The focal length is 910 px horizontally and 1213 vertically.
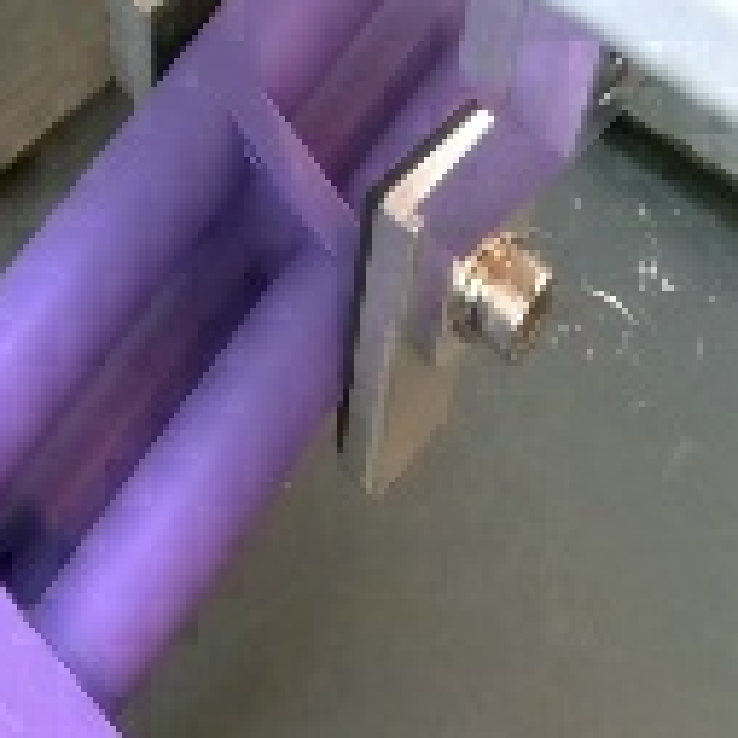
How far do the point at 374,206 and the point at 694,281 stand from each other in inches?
6.32

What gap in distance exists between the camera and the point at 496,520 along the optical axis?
0.678ft

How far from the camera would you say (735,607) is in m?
0.204

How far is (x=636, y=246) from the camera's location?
0.257 metres

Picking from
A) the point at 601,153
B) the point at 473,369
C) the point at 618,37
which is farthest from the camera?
the point at 601,153

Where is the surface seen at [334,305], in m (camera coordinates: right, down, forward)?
(-0.005, -0.007, 0.135)

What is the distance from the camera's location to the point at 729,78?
0.236 feet

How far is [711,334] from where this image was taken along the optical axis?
245 mm

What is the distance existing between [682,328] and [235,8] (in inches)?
5.82

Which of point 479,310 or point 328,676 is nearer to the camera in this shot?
point 479,310

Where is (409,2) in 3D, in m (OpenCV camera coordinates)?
(0.006, -0.046, 0.162)

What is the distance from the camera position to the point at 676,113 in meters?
0.265

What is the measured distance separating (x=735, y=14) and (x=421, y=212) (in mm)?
49

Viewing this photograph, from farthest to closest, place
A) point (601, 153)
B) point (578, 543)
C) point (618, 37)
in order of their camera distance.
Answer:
point (601, 153) > point (578, 543) > point (618, 37)

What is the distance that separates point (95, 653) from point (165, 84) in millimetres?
62

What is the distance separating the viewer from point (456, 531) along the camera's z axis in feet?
0.668

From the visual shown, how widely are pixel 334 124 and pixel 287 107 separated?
0.014m

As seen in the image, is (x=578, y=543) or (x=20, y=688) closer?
(x=20, y=688)

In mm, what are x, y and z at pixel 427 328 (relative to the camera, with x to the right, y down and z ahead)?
(7, -4, 125)

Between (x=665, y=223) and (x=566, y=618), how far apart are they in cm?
10.3

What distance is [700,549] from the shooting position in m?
0.211

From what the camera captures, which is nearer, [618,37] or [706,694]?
[618,37]

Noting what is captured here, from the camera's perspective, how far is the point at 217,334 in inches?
5.73
